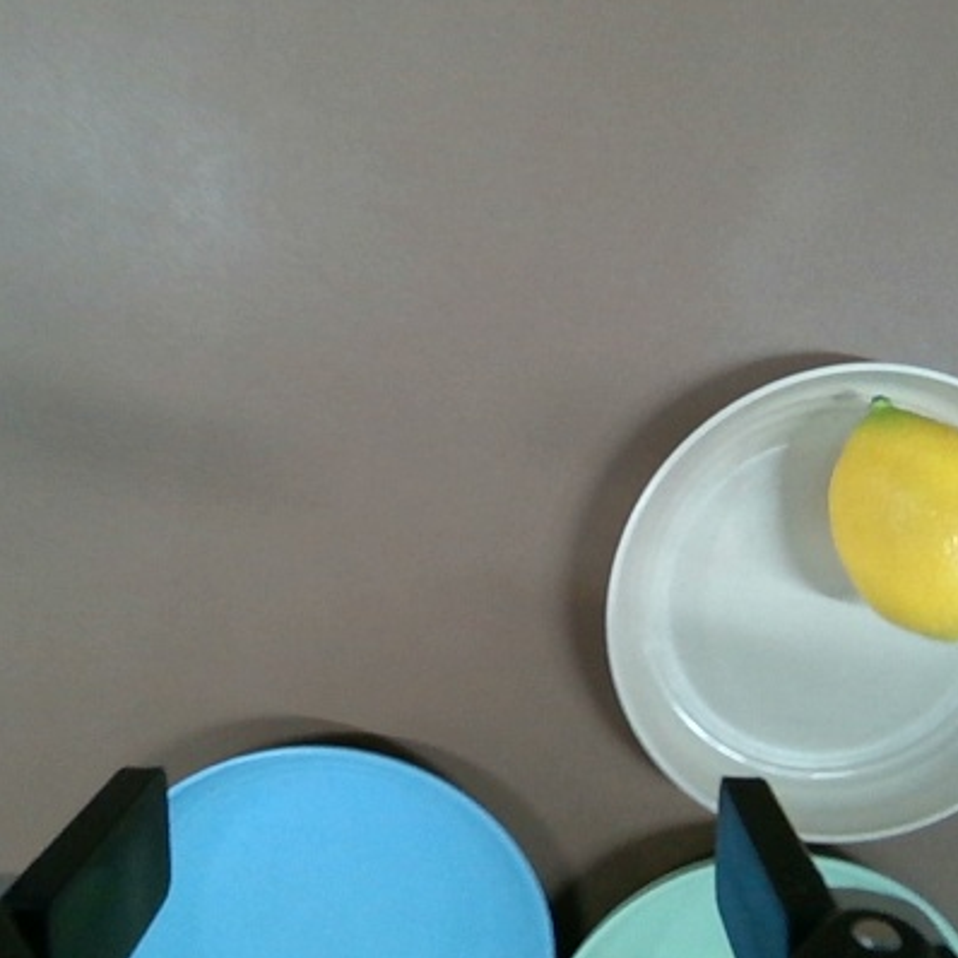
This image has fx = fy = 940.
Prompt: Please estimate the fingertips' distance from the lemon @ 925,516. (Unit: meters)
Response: 0.226 m

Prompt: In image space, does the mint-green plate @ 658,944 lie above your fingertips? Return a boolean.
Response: false

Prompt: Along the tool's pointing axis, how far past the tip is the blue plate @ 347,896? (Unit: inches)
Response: 8.9 in

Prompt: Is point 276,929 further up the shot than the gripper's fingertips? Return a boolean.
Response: false

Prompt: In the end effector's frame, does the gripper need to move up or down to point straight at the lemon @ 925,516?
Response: up

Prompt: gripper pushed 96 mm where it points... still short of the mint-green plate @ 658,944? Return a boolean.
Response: true

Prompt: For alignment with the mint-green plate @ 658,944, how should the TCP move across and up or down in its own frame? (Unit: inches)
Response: 3.0 in to the right, 6.5 in down

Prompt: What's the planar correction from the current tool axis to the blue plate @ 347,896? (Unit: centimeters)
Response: 5.7 cm to the left, 14.3 cm down

